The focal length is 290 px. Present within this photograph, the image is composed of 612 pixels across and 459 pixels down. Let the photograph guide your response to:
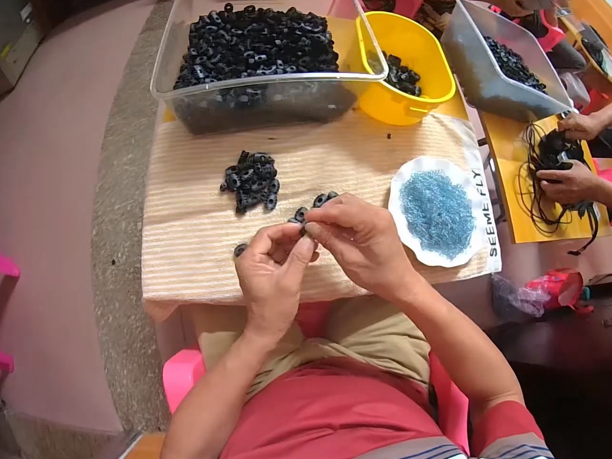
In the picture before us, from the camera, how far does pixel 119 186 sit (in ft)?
2.893

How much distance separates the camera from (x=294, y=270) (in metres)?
0.302

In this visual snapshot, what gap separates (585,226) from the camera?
1.803ft

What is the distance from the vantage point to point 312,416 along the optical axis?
0.879 feet

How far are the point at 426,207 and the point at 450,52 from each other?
44.8 cm

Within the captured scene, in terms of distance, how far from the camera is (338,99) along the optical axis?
425 millimetres

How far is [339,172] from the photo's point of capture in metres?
0.444

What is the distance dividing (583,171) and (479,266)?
358mm

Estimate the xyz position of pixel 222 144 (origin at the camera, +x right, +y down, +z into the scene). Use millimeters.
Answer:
(-132, -130, 426)

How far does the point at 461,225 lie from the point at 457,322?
0.192 m

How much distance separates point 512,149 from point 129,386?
1.331 metres

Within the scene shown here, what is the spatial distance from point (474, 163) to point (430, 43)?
0.258 metres

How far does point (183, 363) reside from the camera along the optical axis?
37.4 centimetres

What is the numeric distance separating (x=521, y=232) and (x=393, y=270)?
16.27 inches

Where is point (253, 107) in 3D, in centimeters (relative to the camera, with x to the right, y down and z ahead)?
(-7.8, -17.0, 38.1)

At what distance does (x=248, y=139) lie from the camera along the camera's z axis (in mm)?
436

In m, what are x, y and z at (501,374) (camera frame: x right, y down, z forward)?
(0.238, 0.182, 0.271)

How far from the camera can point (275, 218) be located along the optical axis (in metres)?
0.410
